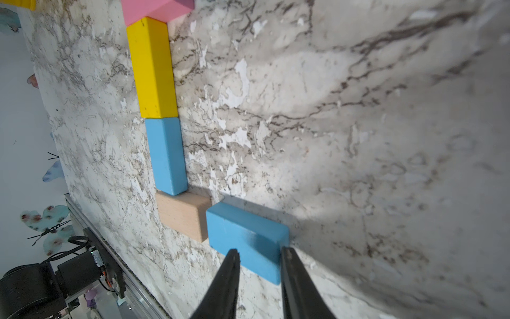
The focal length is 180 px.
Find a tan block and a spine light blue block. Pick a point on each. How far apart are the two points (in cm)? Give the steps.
Tan block: pixel (183, 208), depth ≈ 13.9 cm
Spine light blue block: pixel (163, 129), depth ≈ 13.2 cm
Offset across the image ≈ 5.8 cm
Depth offset = 13.9 - 13.2 = 0.7 cm
Total distance = √(offset across the image² + depth offset²) = √(5.8² + 0.7²) = 5.8 cm
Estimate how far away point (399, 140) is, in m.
0.068
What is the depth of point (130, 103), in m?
0.185
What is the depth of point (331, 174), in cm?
8.5
